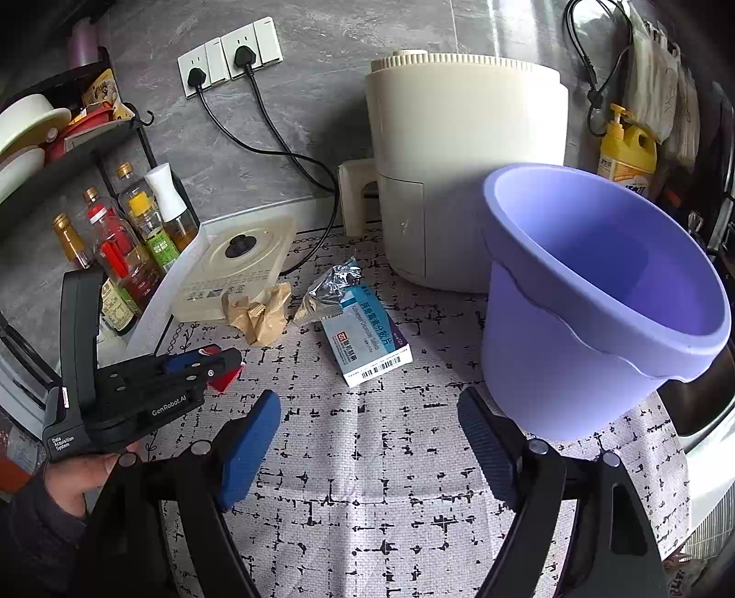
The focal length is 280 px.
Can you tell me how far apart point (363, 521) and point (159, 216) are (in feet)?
1.712

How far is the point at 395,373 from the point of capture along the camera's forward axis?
26.0 centimetres

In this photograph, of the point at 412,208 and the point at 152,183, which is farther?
the point at 152,183

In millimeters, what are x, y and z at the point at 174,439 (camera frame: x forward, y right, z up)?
(231, -208, -133)

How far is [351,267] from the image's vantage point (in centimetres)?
30.7

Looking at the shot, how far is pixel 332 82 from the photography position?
31.1cm

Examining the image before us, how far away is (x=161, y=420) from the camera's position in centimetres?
12.3

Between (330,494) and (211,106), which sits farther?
(211,106)

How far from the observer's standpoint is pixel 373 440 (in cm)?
21.7

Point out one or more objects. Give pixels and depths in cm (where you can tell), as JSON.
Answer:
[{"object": "brown paper wrapper", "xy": [262, 313], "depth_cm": 29.4}, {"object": "yellow detergent bottle", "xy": [627, 152]}, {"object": "red wrapper", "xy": [224, 381]}, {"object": "silver foil wrapper", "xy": [332, 285], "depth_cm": 29.4}, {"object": "empty purple bucket", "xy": [541, 368], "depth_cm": 13.5}, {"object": "cream air fryer", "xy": [460, 175], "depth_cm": 20.9}]

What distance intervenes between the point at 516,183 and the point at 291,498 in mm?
299

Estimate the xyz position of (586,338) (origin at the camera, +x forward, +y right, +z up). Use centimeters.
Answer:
(8.6, 8.6, -0.9)

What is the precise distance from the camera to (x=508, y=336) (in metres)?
0.160

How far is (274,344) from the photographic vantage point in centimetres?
30.6

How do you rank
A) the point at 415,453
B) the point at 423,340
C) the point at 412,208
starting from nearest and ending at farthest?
the point at 415,453, the point at 412,208, the point at 423,340

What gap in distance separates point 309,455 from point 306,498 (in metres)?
0.040

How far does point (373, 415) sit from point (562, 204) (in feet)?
0.817

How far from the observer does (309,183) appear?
43.9 cm
